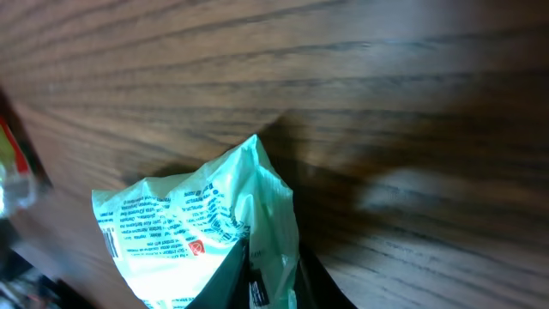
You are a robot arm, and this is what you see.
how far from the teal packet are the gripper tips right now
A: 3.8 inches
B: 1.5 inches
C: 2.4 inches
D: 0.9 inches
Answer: B
